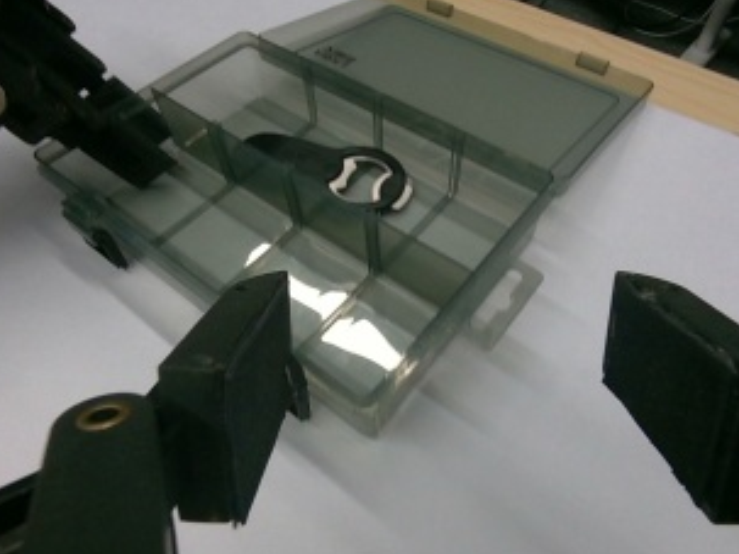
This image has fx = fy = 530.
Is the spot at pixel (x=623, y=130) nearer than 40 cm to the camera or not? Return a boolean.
True
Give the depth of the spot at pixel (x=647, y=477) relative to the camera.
Somewhere near 19 cm.
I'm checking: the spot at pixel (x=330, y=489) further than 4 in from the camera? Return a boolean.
True
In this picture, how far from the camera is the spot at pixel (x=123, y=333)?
24 cm or so.
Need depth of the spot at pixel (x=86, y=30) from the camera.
Its depth is about 38 cm.
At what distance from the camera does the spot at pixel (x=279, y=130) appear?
31 cm from the camera.
